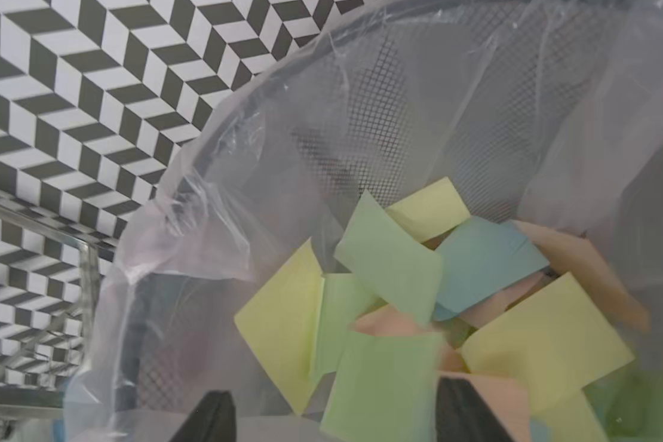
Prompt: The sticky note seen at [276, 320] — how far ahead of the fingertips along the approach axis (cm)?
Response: 7.7

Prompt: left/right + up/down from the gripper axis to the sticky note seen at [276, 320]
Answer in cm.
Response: 0.9 to the left; 5.9 down

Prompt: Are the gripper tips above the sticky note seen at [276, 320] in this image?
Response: no

